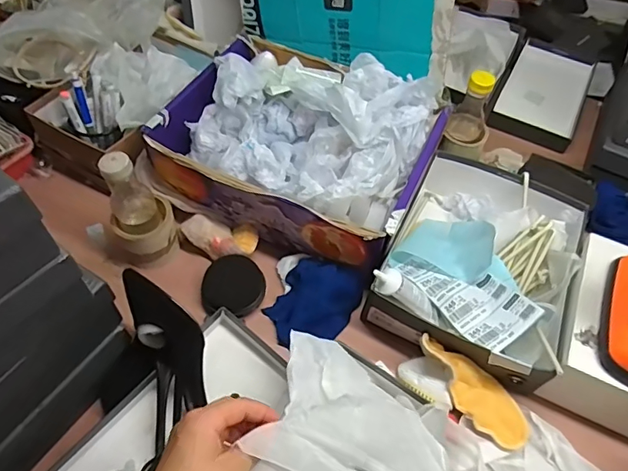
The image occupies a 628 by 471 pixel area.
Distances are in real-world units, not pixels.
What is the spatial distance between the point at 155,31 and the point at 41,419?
0.702 meters

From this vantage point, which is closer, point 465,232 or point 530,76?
point 465,232

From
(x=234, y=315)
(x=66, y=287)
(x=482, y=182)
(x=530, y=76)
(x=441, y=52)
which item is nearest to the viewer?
(x=66, y=287)

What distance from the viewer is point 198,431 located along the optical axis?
1.159 feet

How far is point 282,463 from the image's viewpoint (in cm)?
36.7

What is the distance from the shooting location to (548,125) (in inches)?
37.83

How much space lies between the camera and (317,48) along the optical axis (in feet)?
2.737

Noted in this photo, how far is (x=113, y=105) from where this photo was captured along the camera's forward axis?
76.7cm

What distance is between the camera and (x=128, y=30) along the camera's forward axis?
0.854m

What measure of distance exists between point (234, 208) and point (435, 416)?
0.410 metres

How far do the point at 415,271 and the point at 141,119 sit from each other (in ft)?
1.622

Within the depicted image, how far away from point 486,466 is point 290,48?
74.0 cm

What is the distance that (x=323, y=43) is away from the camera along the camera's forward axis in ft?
2.700

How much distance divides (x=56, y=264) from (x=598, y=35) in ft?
8.096

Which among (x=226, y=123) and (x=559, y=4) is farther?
(x=559, y=4)

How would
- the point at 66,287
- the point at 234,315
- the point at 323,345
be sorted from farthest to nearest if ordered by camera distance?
the point at 234,315 → the point at 323,345 → the point at 66,287

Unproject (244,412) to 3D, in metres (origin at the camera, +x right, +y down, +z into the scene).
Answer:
(-0.056, 0.142, 0.384)

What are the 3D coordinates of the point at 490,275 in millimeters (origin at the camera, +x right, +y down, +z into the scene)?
(262, 60, 707)

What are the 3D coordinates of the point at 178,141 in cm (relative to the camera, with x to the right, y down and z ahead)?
(-21.9, -15.2, 77.3)

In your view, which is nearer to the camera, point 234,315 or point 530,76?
point 234,315

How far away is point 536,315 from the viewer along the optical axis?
2.092 feet

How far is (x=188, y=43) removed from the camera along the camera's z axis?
36.44 inches

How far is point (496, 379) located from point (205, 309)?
416 millimetres
